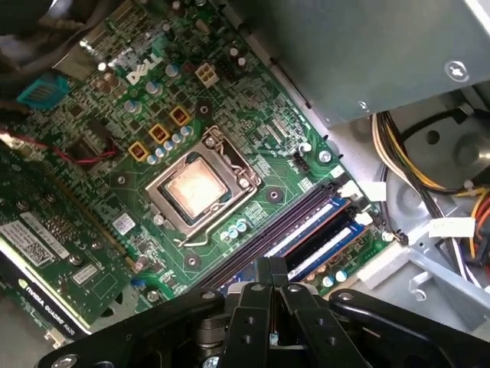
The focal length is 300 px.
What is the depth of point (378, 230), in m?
0.214
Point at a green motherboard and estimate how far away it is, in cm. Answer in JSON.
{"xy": [191, 149], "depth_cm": 20.3}
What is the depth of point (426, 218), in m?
0.223
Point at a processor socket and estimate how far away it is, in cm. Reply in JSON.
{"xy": [211, 180], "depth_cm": 20.4}
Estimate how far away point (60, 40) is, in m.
0.145
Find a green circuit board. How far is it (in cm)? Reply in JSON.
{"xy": [247, 103], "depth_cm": 20.3}
